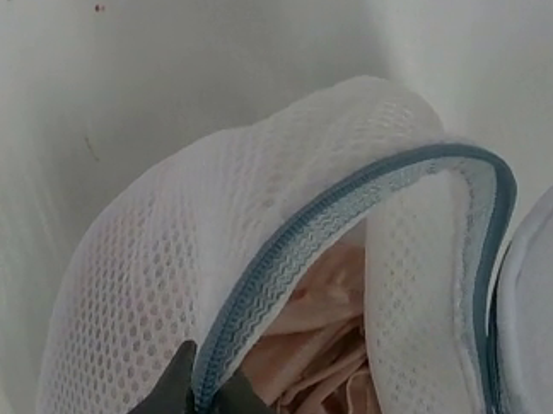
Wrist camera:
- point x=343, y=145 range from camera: 15.1 cm
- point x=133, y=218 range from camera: 16.9 cm
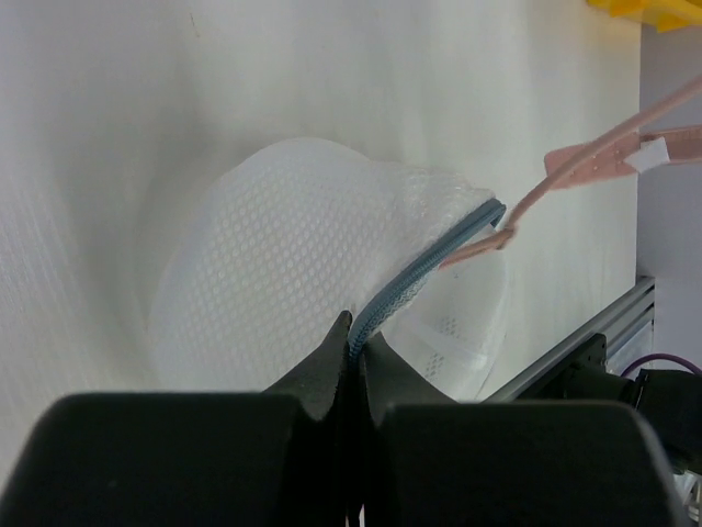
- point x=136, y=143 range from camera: 19.0 cm
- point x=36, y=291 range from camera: 17.2 cm
